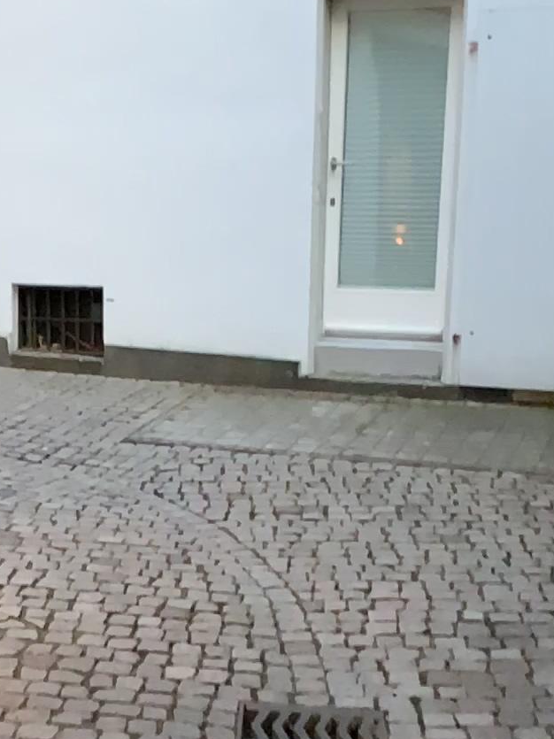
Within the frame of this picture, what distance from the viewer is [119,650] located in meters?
4.05

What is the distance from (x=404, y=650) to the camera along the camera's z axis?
164 inches

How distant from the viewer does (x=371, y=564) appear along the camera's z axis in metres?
4.95

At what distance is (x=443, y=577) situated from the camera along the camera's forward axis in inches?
190

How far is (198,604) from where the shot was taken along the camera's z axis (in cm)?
449
